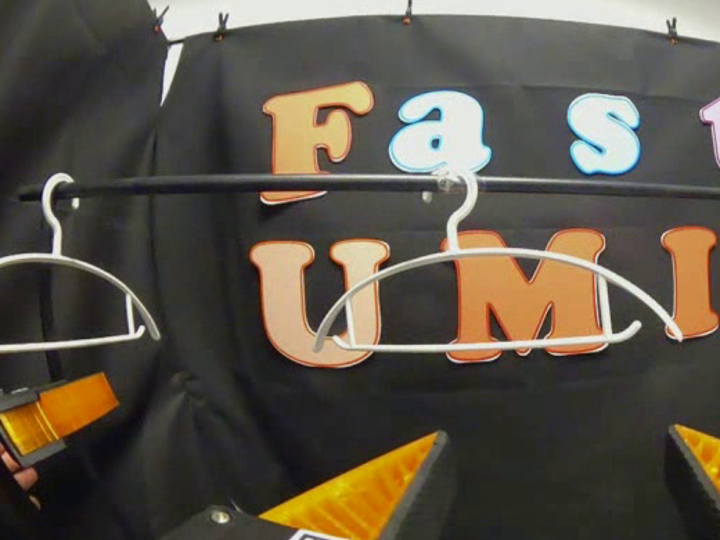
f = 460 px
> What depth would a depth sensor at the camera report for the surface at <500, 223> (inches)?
about 38.5 inches
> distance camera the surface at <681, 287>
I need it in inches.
about 34.3 inches
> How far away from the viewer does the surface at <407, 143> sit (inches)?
about 41.8 inches
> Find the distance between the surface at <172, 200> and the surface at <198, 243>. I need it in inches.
about 5.7 inches
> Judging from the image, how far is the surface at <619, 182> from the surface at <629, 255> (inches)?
about 22.1 inches
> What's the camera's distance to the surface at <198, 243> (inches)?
about 42.8 inches
